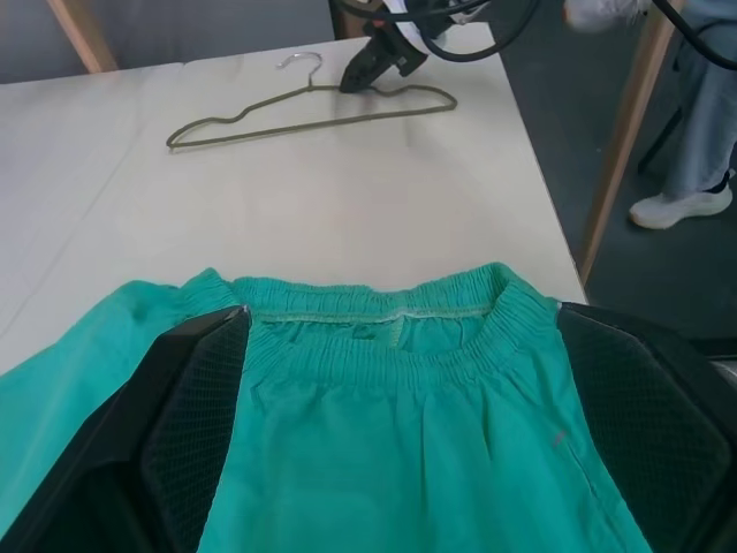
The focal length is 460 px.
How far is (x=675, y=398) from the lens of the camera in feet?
0.215

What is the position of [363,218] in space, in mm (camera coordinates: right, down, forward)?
(-4, -43, 324)

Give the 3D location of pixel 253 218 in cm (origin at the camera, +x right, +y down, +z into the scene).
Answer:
(-8.7, -4.6, 34.2)

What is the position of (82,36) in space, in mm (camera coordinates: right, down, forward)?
(-369, -313, 574)

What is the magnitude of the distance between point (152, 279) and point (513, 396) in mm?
248

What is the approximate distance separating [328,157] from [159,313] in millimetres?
203

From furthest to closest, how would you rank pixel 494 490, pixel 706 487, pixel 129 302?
pixel 129 302 > pixel 494 490 > pixel 706 487

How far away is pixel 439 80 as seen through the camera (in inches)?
17.37

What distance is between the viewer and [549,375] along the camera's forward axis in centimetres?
19.7

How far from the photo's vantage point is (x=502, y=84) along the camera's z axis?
42.0 centimetres

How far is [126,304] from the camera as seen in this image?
0.770ft

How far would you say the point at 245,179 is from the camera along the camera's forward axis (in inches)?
14.92

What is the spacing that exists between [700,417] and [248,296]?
0.236m

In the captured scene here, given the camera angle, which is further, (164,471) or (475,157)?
(475,157)

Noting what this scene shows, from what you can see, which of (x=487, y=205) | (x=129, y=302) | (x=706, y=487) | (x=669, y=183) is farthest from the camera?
(x=669, y=183)

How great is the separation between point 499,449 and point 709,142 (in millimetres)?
1162

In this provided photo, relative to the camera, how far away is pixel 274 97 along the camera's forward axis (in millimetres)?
469

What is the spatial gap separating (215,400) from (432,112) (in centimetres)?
37.5

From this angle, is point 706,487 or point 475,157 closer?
point 706,487

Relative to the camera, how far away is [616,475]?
0.267ft

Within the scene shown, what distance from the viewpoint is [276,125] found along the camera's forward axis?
0.431 m

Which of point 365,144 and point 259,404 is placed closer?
point 259,404

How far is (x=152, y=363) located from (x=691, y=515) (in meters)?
0.083
